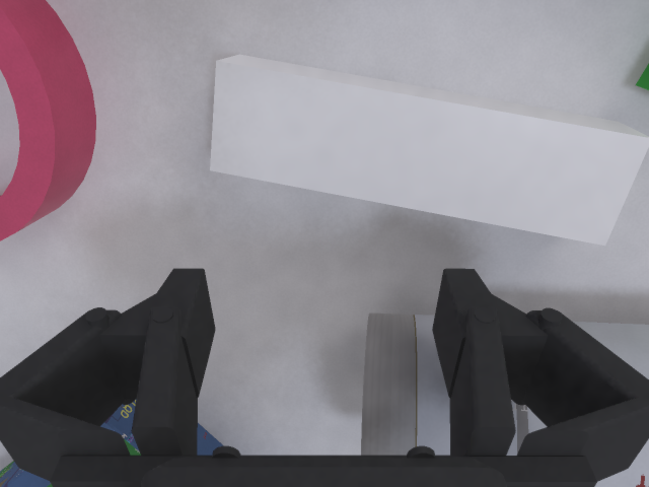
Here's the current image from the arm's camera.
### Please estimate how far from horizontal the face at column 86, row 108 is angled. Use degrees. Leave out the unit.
90

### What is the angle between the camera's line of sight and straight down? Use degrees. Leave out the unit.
26

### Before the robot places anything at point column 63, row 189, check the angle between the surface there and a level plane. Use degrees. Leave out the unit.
89

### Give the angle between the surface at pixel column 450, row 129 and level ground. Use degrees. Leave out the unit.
0

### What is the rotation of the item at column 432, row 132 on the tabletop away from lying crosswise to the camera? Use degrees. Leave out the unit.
9

